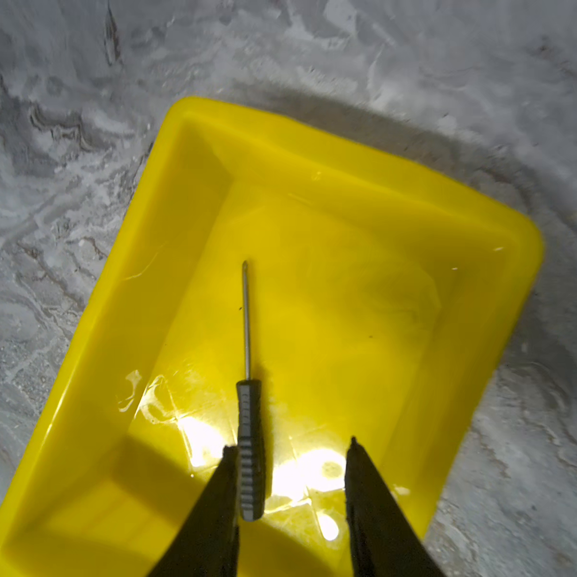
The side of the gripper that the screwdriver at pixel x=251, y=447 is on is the left.
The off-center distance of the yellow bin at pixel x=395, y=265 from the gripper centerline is 2.4 inches to the right.
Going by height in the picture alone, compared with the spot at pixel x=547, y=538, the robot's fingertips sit higher.
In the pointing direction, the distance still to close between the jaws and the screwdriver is 2.8 inches.
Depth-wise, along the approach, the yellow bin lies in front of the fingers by 5.2 inches.
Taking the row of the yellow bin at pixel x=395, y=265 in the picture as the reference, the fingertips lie below it.
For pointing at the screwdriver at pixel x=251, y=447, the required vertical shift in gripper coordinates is down.
